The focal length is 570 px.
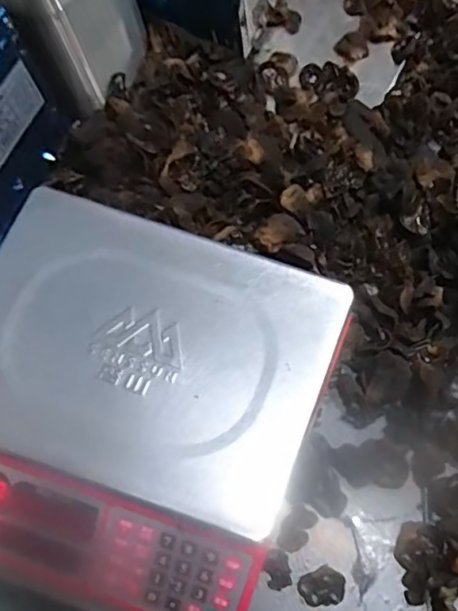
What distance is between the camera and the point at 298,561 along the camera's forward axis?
0.48 metres

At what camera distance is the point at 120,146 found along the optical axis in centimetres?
62.5

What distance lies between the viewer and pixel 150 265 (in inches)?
19.66

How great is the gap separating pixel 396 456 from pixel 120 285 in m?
0.29

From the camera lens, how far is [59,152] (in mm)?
639

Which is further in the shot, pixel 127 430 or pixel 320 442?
pixel 320 442

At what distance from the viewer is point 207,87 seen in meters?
0.67

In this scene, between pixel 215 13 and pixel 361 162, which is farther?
pixel 215 13

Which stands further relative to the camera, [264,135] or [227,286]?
[264,135]

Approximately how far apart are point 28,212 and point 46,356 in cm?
13.5

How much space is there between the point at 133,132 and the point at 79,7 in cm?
10.8

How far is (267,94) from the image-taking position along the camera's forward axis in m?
0.69

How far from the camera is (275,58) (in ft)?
2.31

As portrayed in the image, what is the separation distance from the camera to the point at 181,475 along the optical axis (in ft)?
1.38

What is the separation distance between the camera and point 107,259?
50.5 centimetres

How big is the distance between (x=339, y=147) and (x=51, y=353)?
36.5 cm

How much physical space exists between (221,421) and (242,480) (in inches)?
1.91

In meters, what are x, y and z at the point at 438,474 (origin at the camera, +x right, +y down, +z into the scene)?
(0.198, 0.161, 0.496)

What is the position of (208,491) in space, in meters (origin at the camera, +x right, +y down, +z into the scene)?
(-0.014, 0.141, 0.415)

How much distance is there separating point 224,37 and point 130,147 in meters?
0.17

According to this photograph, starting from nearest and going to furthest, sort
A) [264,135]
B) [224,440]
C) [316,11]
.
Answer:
1. [224,440]
2. [264,135]
3. [316,11]

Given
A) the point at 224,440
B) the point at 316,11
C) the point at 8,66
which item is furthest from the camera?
the point at 316,11

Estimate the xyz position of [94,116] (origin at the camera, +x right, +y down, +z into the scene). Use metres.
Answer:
(-0.128, -0.182, 0.629)
